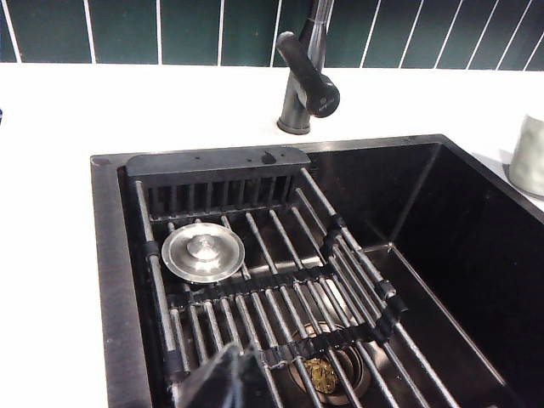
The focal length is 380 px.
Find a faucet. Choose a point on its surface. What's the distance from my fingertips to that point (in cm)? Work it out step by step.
Where the fingertips would meet: at (241, 359), depth ≈ 9.5 cm
Faucet: at (312, 95), depth ≈ 43.8 cm
Forward = object depth - fingertip depth = 43.8 - 9.5 = 34.3 cm
Right of the fingertips ≈ 4.7 cm
Down from the fingertips ≈ -16.2 cm
Distance = √(forward² + right² + down²) = √(34.3² + 4.7² + (-16.2)²) = 38.2 cm
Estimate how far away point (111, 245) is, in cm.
32.1
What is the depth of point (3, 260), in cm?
29.6
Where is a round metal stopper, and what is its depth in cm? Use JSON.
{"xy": [202, 252], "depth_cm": 39.9}
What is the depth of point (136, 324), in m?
0.270
